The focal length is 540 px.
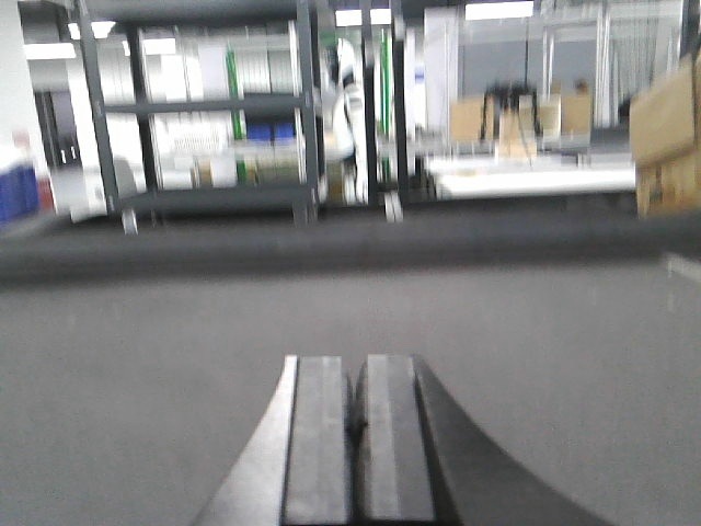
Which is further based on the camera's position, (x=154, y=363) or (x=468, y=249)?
(x=468, y=249)

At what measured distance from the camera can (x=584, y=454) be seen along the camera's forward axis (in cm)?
42.0

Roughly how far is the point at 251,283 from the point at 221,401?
383mm

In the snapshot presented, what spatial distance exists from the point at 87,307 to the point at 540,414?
0.66m

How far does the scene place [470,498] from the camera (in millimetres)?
71

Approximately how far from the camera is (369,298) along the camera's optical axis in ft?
2.62

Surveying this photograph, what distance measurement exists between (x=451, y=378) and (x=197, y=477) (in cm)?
25.9

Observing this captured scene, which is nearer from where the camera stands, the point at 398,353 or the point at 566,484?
the point at 566,484

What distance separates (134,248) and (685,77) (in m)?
0.97

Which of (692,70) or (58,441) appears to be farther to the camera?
(692,70)

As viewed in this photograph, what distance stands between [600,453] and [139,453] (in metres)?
0.37

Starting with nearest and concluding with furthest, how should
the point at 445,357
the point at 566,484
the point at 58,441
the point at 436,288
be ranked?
the point at 566,484 < the point at 58,441 < the point at 445,357 < the point at 436,288

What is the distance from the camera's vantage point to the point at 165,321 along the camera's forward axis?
737 mm

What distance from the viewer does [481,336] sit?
2.110ft

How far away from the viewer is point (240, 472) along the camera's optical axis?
82 millimetres

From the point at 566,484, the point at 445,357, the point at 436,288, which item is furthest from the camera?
the point at 436,288

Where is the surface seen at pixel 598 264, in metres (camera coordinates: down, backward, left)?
(0.031, -0.889, -0.404)

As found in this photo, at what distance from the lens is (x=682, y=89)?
0.85 m

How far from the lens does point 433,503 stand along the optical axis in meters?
0.08

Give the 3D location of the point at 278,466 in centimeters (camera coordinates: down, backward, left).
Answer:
(3.4, -8.3, 1.1)

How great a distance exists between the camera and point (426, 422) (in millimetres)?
91

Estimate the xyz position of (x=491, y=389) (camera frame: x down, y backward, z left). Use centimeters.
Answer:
(13.9, -52.4, -13.5)

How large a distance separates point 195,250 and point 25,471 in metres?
0.60
